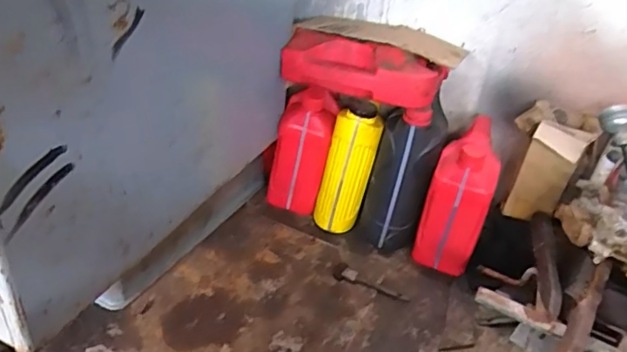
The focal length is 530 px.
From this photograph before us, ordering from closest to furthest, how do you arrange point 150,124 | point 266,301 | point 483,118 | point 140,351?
point 150,124 < point 140,351 < point 266,301 < point 483,118

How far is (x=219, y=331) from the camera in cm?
90.7

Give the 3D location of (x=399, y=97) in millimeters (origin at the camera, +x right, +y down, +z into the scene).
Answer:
(150, -138, 934)

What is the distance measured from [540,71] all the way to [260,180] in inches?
23.99

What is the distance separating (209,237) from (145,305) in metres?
0.20

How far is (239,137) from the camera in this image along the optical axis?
3.447ft

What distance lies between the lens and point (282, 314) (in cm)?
94.3

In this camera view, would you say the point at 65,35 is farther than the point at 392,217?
No

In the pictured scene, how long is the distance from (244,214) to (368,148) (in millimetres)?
333

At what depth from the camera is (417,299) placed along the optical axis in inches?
39.89

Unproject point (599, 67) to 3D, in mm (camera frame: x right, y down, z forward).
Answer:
(516, -196, 962)

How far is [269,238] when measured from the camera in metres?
1.10

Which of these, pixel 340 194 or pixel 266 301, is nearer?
pixel 266 301

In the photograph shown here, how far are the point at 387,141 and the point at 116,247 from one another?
1.744ft

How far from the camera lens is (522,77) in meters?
1.01

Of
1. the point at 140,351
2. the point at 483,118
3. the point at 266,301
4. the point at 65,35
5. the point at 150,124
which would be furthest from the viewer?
the point at 483,118

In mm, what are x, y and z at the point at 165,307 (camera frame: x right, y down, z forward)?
(-260, 231, 939)

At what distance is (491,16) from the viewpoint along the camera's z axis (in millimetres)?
987

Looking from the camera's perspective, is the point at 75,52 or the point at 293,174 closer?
the point at 75,52

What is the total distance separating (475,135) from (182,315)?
2.082 feet

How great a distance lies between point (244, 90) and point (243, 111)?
0.04 metres

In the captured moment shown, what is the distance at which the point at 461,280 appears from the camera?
42.23 inches

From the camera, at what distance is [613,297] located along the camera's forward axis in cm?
85.6
